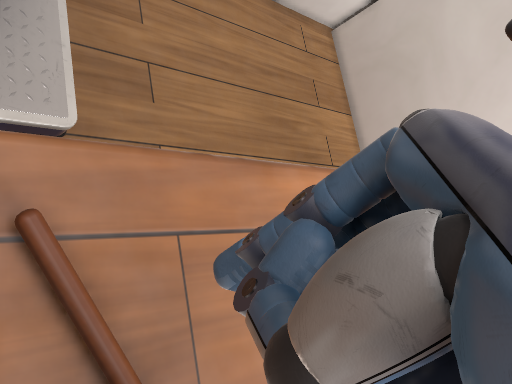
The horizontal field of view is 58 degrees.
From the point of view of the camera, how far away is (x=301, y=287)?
120mm

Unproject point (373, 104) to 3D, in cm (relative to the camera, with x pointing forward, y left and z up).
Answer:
(186.8, -47.4, 35.3)

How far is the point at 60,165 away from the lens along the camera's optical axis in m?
0.209

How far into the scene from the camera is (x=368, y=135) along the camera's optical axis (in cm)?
187.9

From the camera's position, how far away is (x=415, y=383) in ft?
0.340

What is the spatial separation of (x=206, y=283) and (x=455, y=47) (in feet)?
5.481

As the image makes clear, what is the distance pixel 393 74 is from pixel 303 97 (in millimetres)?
383

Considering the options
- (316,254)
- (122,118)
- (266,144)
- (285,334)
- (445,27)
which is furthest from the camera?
(445,27)

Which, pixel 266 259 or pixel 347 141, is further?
pixel 347 141

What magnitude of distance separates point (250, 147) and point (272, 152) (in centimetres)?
9.8

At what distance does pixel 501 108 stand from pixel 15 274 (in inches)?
64.82

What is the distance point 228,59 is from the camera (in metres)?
1.493

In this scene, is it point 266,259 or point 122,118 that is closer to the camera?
point 266,259

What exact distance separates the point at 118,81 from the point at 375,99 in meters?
1.083

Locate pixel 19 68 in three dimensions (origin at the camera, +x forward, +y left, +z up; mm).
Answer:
(811, 414, 216)

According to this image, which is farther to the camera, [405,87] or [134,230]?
[405,87]

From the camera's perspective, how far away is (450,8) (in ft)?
5.433

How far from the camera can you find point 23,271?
0.186m

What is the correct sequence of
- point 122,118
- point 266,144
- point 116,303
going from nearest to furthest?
point 116,303, point 122,118, point 266,144

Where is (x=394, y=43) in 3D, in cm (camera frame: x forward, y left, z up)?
(180.9, -54.2, 58.1)

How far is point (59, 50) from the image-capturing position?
87.5 cm

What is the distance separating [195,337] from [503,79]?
5.267ft

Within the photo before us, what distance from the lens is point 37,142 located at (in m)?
0.205
